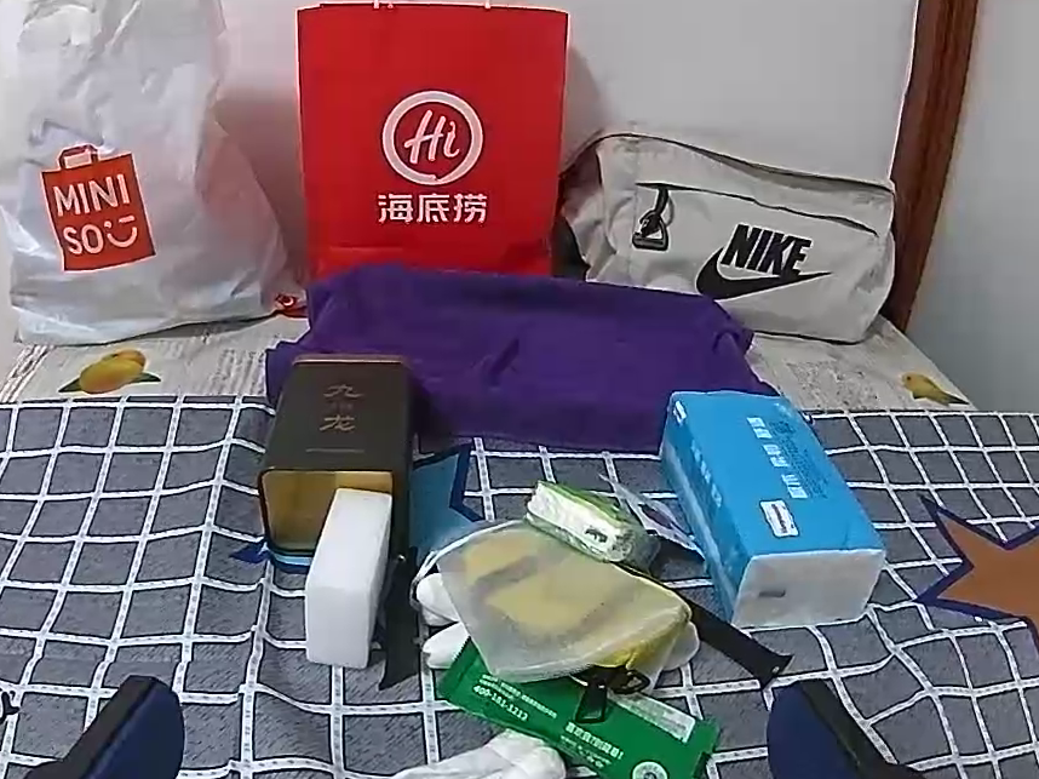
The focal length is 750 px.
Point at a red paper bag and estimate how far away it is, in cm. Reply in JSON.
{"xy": [430, 108], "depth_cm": 57.4}
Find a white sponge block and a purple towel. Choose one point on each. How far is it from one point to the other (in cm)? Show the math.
White sponge block: pixel (350, 562), depth ≈ 33.6 cm
Purple towel: pixel (532, 360), depth ≈ 59.3 cm
Difference in the image plane ≈ 16.8 cm
Depth difference = 59.3 − 33.6 = 25.7 cm
Distance = √(difference in the image plane² + depth difference²) = √(16.8² + 25.7²) = 30.7 cm
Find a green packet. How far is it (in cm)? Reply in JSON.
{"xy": [646, 748], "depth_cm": 31.4}
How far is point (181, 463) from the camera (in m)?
0.456
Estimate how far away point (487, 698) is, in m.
0.315
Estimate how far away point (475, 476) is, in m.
0.475
